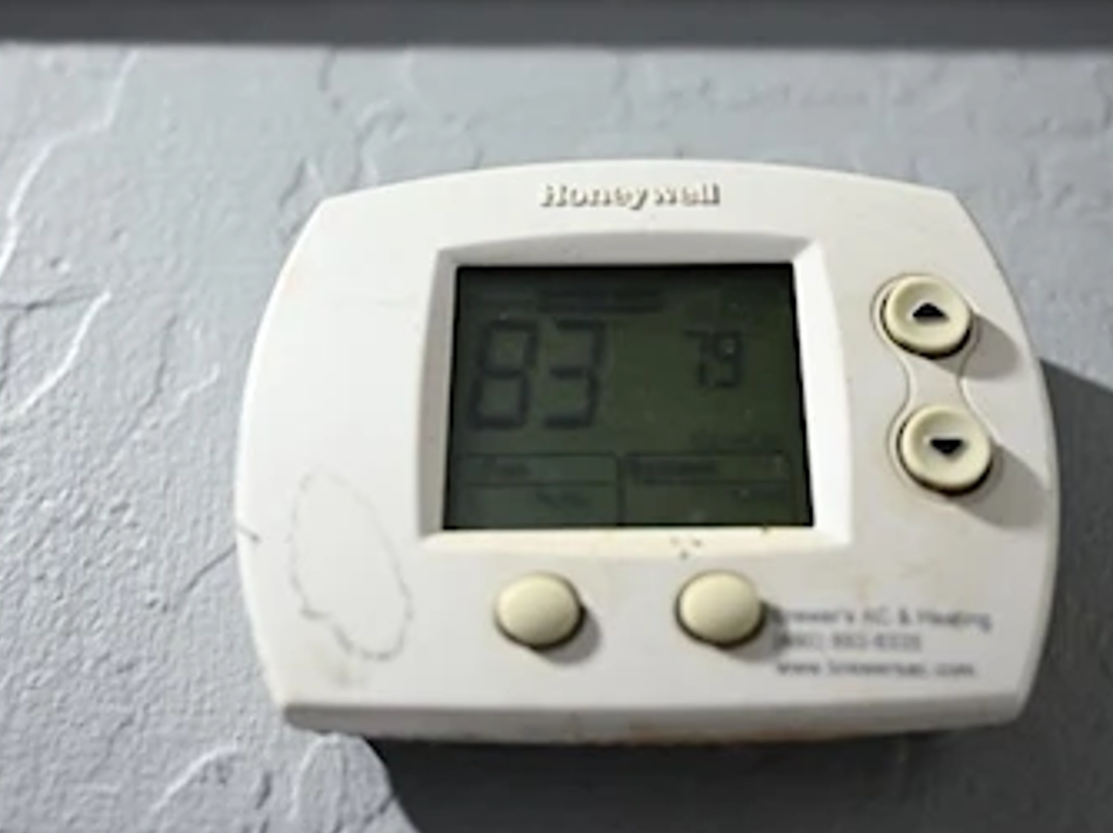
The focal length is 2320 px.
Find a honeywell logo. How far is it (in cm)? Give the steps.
Position in the image: (631, 194)
Edge pixels: (541, 198), (718, 194)
Apparent size = √((718 − 541)² + (198 − 194)²) = 177 px
True size ≈ 2.7 cm
Distance = focal length × true size ÷ apparent size = 2320 × 2.7 ÷ 177 = 35.4 cm
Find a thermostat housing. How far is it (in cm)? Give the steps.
Position in the image: (644, 461)
Edge pixels: (244, 461), (1051, 461)
Apparent size = 1051 − 244 = 807 px
True size ≈ 11.8 cm
Distance = focal length × true size ÷ apparent size = 2320 × 11.8 ÷ 807 = 33.9 cm
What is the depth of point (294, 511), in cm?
33.3
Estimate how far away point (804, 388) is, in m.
0.349
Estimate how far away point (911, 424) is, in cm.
33.8
